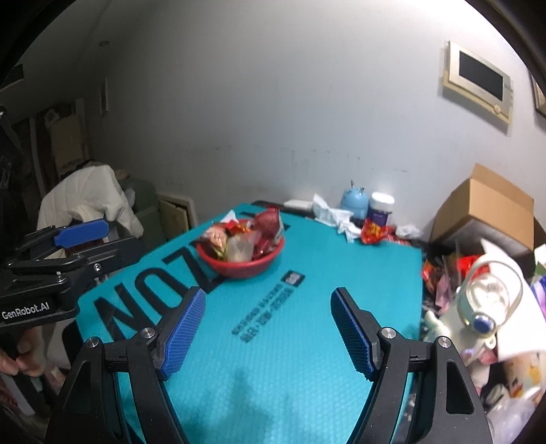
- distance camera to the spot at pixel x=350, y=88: 0.475 m
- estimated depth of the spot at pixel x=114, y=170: 1.611 m
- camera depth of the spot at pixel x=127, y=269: 0.397 m
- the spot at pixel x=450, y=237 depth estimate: 0.375 m
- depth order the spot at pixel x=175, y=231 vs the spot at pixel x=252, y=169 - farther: the spot at pixel x=175, y=231
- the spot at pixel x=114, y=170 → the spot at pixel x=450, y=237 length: 2.410 m
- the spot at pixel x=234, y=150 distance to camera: 0.776 m
